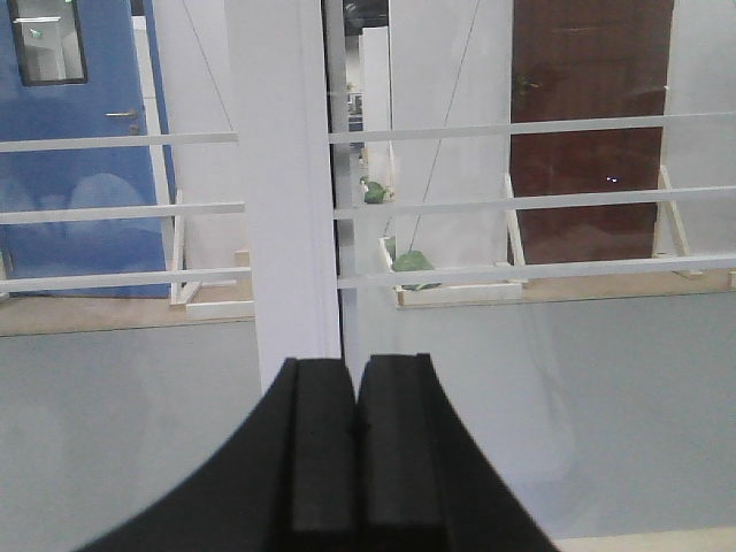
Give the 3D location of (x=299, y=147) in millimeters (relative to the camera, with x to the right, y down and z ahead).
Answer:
(-47, -89, 480)

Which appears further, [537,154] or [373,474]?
[537,154]

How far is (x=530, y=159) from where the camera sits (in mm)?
504

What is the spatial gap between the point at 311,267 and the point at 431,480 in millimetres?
431

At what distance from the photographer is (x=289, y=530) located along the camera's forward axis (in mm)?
72

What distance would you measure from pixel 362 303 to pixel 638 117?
11.48 inches

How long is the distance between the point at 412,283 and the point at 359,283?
5.1 centimetres

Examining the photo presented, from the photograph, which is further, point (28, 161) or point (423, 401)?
point (28, 161)

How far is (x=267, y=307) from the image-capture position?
513 mm

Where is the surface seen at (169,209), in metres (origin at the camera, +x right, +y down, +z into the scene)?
(-0.170, -0.040, 0.522)

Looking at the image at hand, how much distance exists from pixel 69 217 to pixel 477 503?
0.524 metres

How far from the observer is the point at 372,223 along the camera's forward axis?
1.723 ft

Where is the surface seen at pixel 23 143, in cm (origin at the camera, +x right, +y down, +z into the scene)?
(-29.0, -9.7, 50.3)

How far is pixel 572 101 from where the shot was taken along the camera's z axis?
1.602 feet

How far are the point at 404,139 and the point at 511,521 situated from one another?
0.459m

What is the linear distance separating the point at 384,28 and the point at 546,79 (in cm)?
14.3

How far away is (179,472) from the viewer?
0.660 meters

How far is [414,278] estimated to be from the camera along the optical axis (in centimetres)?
53.5

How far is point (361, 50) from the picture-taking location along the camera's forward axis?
487 millimetres

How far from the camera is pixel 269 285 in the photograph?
507 millimetres
